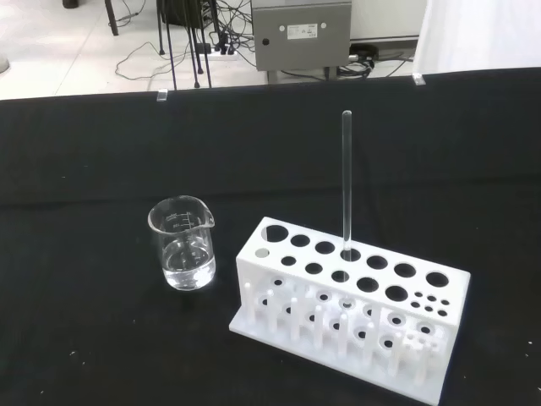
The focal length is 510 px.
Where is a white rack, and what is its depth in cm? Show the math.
Pixel: (351, 312)
Opposite edges: (238, 280), (454, 340)
Size in the image = √((454 − 238)² + (340 − 280)²) = 224 px
Actual size ≈ 22.9 cm
Depth = focal length × actual size ÷ size in the image = 510 × 22.9 ÷ 224 = 52.1 cm
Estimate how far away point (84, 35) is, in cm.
312.3
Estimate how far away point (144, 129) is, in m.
0.912
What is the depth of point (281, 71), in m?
2.635
